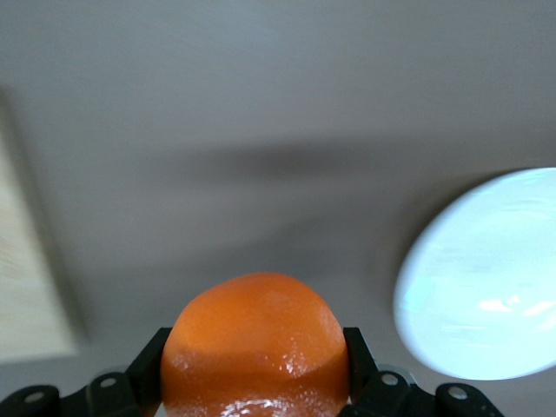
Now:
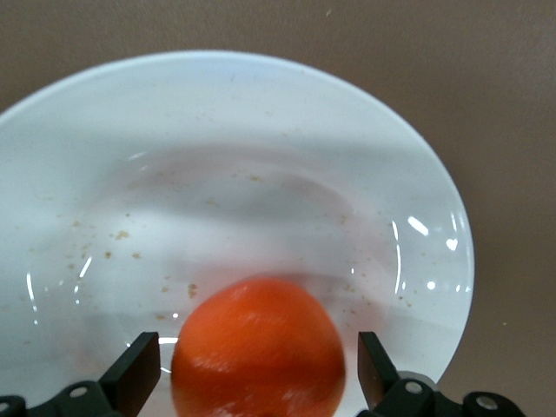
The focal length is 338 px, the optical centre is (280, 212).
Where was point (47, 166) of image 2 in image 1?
[436, 226]
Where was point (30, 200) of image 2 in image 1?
[426, 241]
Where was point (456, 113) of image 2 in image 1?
out of view
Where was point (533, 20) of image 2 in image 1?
out of view
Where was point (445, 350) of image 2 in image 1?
out of view
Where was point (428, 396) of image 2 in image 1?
on the gripper
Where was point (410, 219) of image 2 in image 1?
out of view
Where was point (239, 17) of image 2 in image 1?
[498, 142]
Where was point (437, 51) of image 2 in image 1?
out of view
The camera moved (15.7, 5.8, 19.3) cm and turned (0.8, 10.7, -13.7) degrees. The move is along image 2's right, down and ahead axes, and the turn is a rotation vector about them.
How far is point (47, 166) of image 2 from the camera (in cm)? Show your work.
Match in image 1: (436, 226)
Lens distortion: small
Corrected for the turn = (436, 226) rotated by (-0.8, -10.7, 13.7) degrees = (358, 257)
Shift in x = 358 - 47 = 311 px
Pixels from centre = 358 - 280 = 78 px
Depth = (focal length * move right - pixels from centre * move ahead) / shift = (338 * 15.7 - 78 * 19.3) / 311 = (5306.6 - 1505.4) / 311 = 3801.2 / 311 = 12.2 cm
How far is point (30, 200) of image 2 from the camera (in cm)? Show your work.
Match in image 1: (426, 241)
Lens distortion: small
Corrected for the turn = (426, 241) rotated by (-0.8, -10.7, 13.7) degrees = (346, 269)
Shift in x = 346 - 30 = 316 px
Pixels from centre = 346 - 280 = 66 px
Depth = (focal length * move right - pixels from centre * move ahead) / shift = (338 * 15.7 - 66 * 19.3) / 316 = (5306.6 - 1273.8) / 316 = 4032.8 / 316 = 12.8 cm
